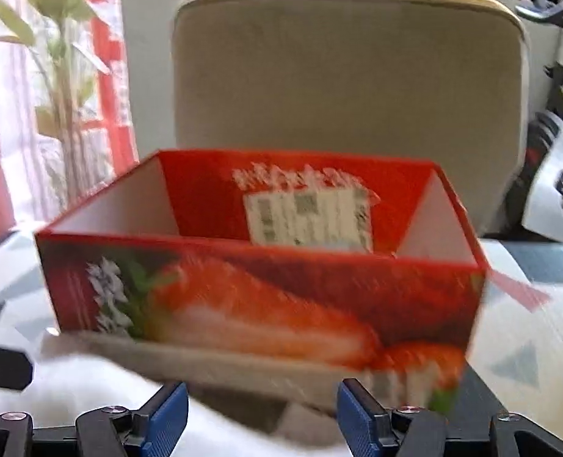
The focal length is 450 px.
Please determine how far apart the point at (124, 93) and the point at (5, 329) are. Report lengths in centimeters.
68.5
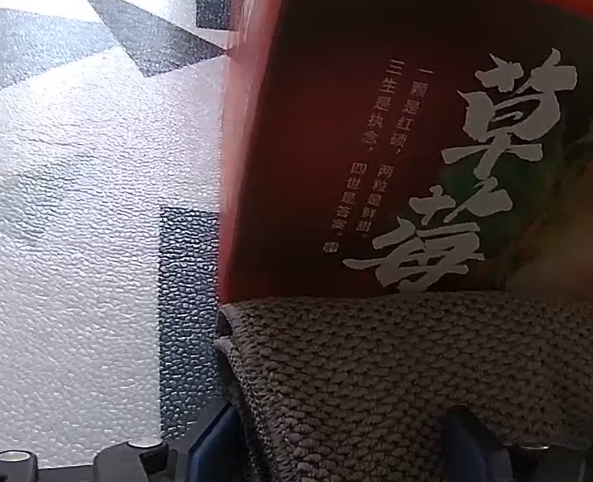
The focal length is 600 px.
Please determine how far apart the point at (503, 214) and the point at (422, 300) are. Report lengths in centimeters.
3.7
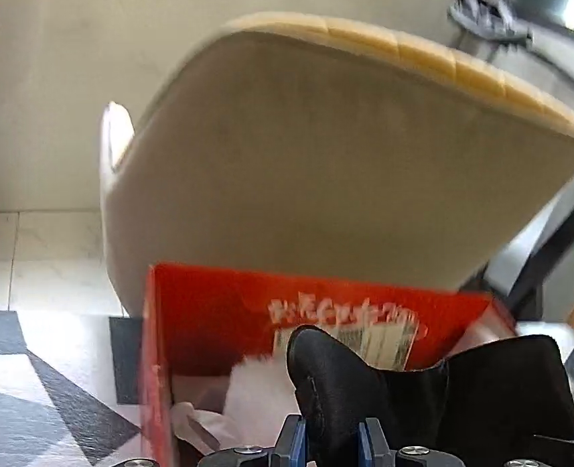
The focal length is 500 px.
Please determine how far apart the point at (459, 377) and the point at (460, 372) are. Report lengths in centimeters.
0.3
